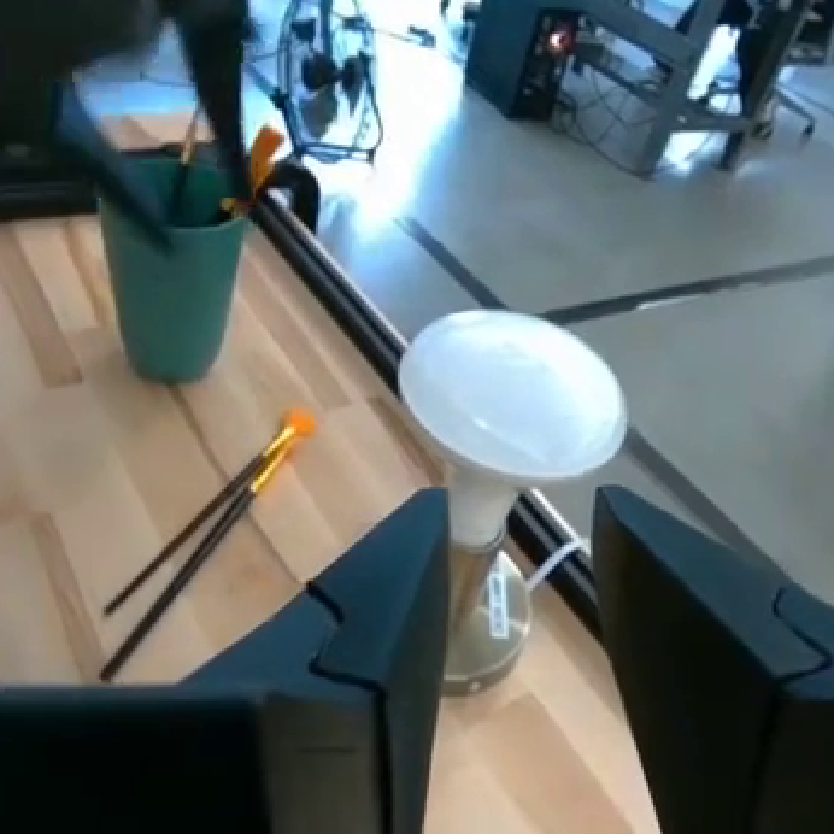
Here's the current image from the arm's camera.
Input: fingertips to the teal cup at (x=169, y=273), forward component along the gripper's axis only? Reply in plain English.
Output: The along-axis distance from the fingertips to the teal cup at (x=169, y=273) works out to 351 mm.
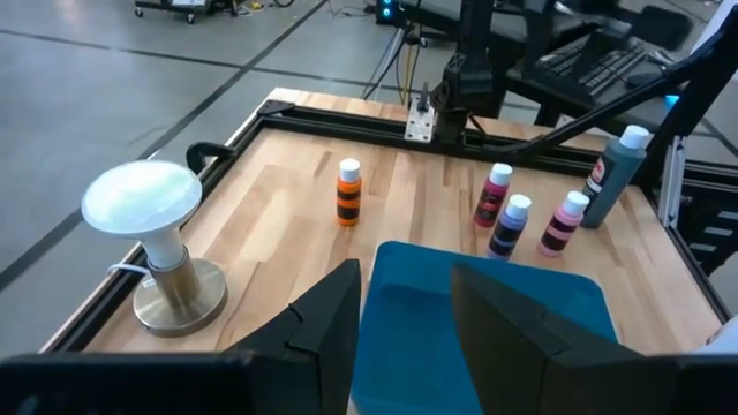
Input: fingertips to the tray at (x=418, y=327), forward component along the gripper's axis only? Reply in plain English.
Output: The along-axis distance from the fingertips to the tray at (x=418, y=327) works out to 266 mm.
